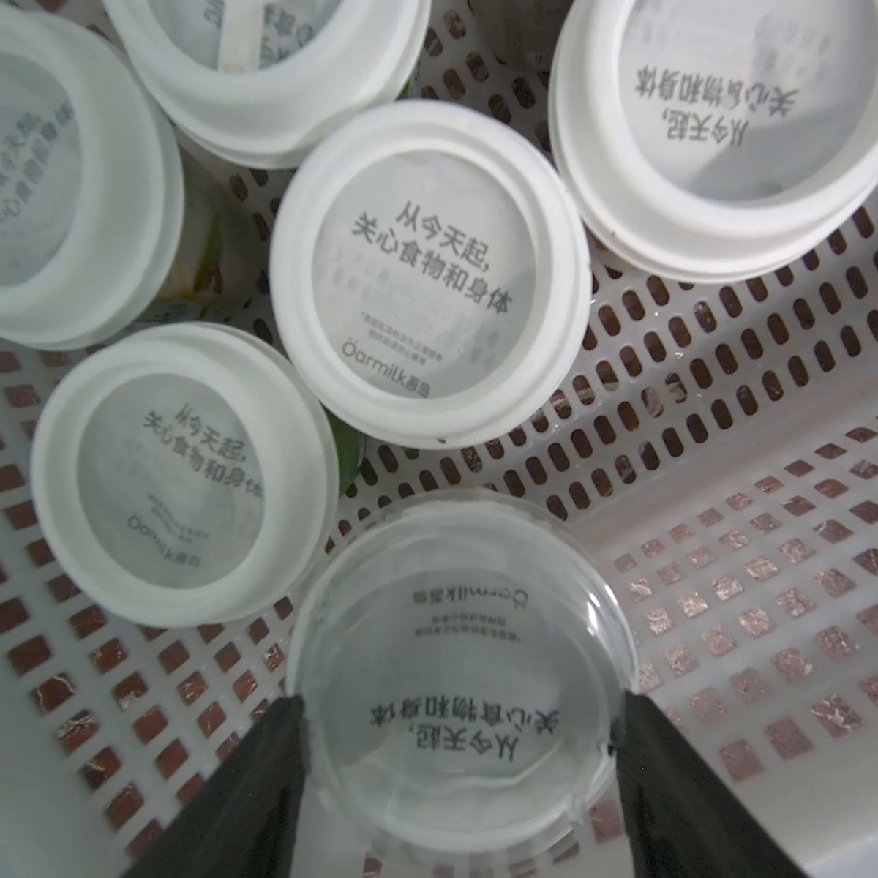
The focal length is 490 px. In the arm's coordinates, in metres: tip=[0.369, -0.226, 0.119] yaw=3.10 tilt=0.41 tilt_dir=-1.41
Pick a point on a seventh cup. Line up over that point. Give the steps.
Seventh cup: pixel (464, 667)
Spot straight below the gripper: (458, 715)
Gap right in the picture ≈ 0.001 m
Gap up in the picture ≈ 0.012 m
Picture right, in the arm's axes = (cos(yaw), sin(yaw)) = (cos(3.10), sin(3.10)) = (-0.999, 0.042)
Picture up, in the arm's axes = (-sin(yaw), cos(yaw)) = (-0.042, -0.999)
Move = gap right × picture right + gap up × picture up = 0.001 × (-0.999, 0.042) + 0.012 × (-0.042, -0.999) = (-0.002, -0.012) m
Goal = tip + move = (0.369, -0.226) + (-0.002, -0.012) = (0.367, -0.238) m
Length of the move = √((-0.002)² + (-0.012)²) = 0.012 m
Lined up to begin with (within 0.02 m)? 0.012 < 0.02, so yes
